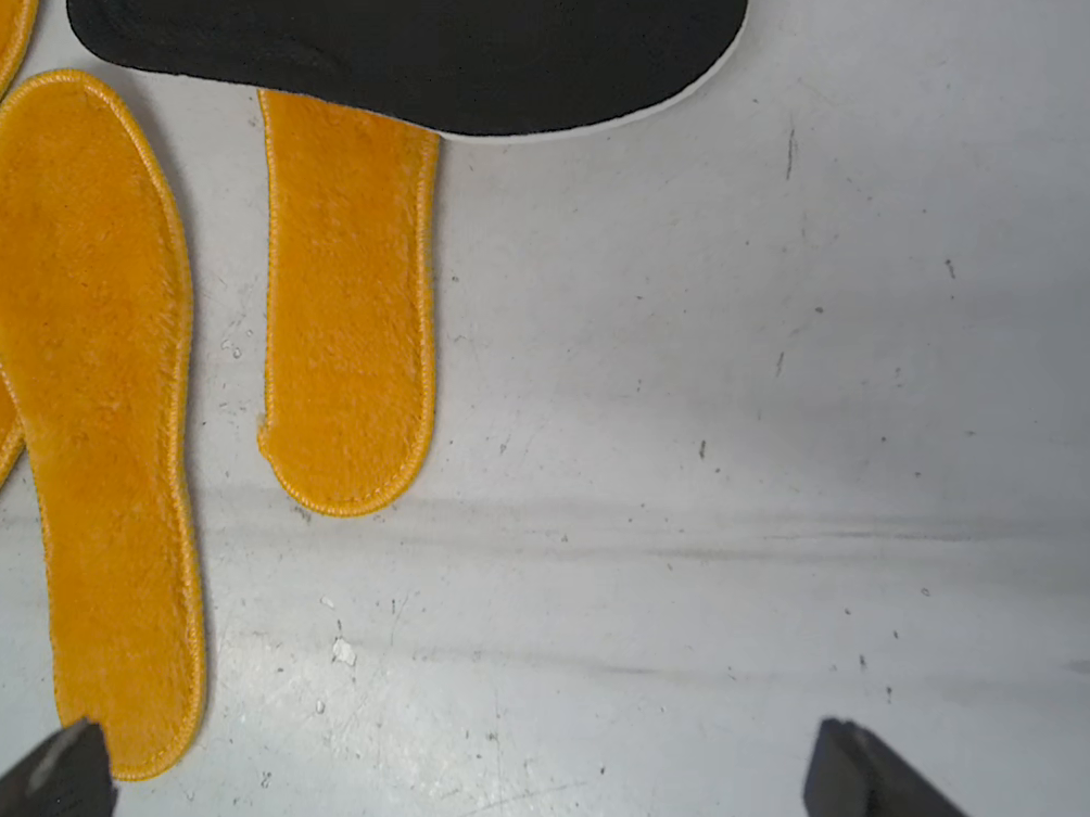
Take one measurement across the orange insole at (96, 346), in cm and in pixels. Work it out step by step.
True size ≈ 23.9 cm
Edge pixels: (45, 74), (175, 760)
Size in pixels = √((175 - 45)² + (760 - 74)²) = 698 px
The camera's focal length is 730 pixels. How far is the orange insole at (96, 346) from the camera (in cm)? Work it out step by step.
Depth = focal length · true size / size in pixels = 730 · 23.9 / 698 = 25.0 cm
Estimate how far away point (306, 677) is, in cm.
24.0
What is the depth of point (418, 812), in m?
0.225
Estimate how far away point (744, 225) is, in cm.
21.9
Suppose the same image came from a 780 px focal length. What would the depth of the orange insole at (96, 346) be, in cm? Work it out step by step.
Depth = focal length · true size / size in pixels = 780 · 23.9 / 698 = 26.7 cm
